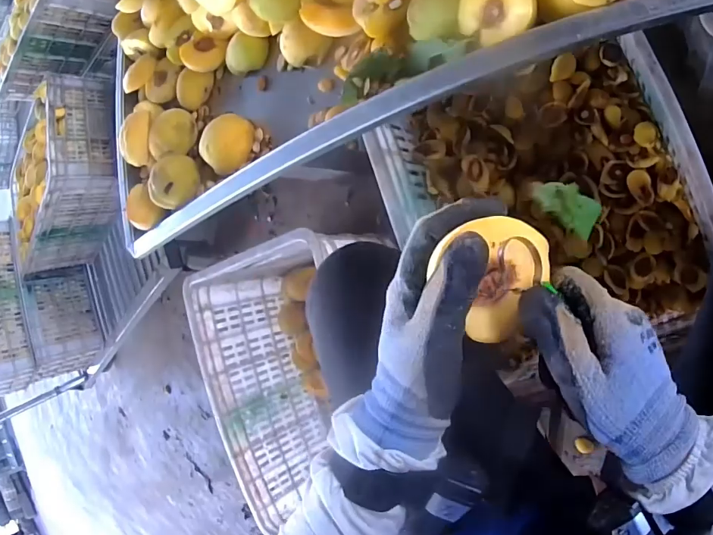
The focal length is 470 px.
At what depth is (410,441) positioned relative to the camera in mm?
270

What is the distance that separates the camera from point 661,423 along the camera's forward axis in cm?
20.4

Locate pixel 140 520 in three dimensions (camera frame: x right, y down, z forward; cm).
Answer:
(-116.6, 121.2, 190.2)

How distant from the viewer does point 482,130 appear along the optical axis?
22.45 inches

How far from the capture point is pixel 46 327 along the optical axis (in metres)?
1.227

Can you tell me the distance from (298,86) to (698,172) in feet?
1.395

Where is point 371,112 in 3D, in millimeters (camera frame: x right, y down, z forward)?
(8, -124, 362)

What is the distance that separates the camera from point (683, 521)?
0.202m

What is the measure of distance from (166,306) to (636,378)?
145.3cm

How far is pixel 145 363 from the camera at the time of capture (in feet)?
5.007

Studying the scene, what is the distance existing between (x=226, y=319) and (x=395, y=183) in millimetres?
490

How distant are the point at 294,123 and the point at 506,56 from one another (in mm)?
259

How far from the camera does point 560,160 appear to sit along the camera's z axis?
54.2cm

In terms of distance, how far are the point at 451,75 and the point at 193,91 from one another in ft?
1.290

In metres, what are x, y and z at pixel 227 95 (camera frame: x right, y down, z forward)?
(-0.176, -0.216, 0.557)

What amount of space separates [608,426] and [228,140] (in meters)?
0.453

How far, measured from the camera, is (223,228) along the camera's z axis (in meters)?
1.173

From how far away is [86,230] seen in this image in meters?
1.190
